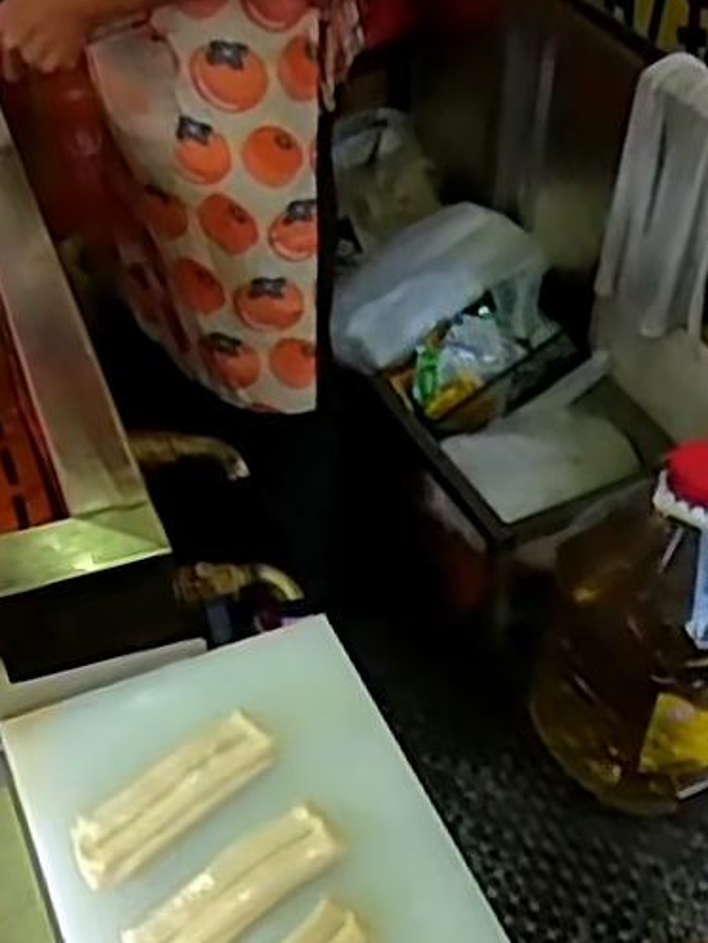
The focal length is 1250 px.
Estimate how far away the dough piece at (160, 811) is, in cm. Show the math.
Endpoints: (78, 869), (264, 729)
Actual size ~ 11.4 cm
Size in pixels = sqrt((264 - 78)**2 + (869 - 729)**2) = 233 px
Depth = focal length * actual size / size in pixels = 1250 * 11.4 / 233 = 61.2 cm
